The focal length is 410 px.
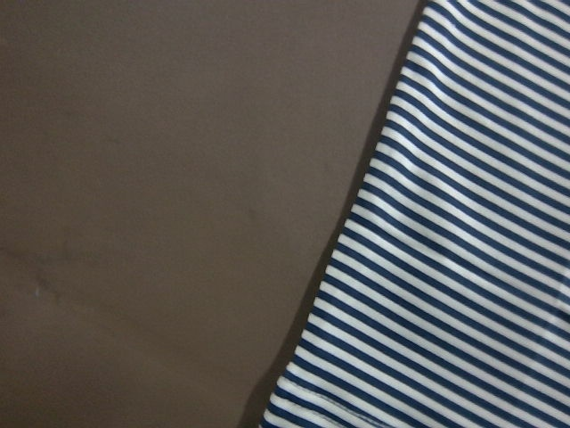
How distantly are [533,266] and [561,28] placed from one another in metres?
0.097

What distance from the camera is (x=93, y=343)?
0.163m

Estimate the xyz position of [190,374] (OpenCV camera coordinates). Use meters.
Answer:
(-0.037, 0.062, 0.161)

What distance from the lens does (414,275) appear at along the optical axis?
0.161m

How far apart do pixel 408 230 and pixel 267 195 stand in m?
0.057

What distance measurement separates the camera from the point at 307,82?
0.545 feet

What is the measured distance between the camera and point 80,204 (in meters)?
0.166

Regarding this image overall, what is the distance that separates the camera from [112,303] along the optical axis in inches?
6.43

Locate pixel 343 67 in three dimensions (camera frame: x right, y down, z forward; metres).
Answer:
(0.023, -0.060, 0.166)

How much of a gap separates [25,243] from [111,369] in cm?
6.1

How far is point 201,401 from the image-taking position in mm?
161

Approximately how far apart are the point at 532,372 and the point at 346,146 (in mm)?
113

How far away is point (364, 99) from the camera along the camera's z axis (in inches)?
6.52

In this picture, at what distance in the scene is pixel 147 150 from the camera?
166 millimetres

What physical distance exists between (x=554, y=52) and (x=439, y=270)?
0.100m

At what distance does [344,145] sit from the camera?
0.541 ft

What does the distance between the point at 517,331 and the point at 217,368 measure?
0.117m

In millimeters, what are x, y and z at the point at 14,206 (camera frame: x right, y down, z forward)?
(-109, -4, 166)
